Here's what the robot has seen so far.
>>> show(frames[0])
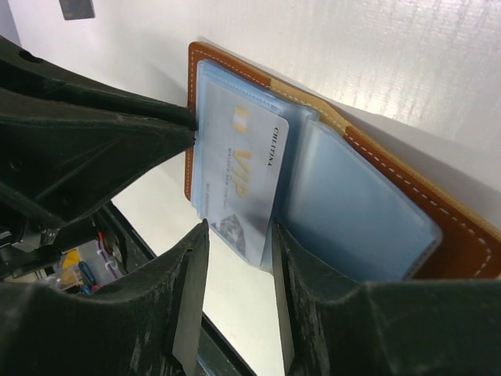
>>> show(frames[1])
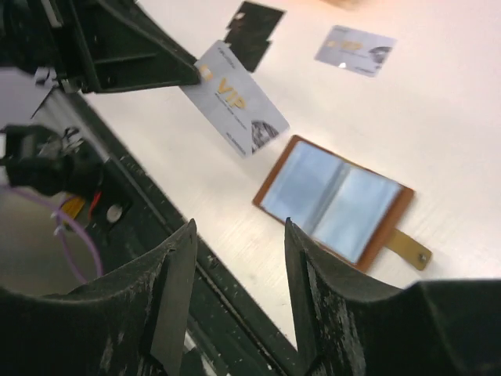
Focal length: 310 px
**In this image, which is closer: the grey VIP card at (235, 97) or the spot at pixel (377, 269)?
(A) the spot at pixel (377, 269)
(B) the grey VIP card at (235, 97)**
B

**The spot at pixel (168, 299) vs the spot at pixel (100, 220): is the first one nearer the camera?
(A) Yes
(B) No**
A

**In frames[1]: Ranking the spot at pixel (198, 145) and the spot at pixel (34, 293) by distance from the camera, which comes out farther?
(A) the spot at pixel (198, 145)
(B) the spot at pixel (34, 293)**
B

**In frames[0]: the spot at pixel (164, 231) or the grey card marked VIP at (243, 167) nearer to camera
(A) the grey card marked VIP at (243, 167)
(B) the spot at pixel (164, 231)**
A

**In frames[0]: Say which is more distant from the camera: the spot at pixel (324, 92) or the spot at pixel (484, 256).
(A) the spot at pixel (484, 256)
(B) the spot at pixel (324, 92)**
B

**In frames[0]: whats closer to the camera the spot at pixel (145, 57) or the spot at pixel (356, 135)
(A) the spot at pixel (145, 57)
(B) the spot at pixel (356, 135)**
B

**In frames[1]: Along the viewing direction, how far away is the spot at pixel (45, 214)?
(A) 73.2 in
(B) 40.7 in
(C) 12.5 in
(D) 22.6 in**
D

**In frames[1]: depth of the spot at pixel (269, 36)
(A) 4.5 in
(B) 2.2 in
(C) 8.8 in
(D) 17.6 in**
D

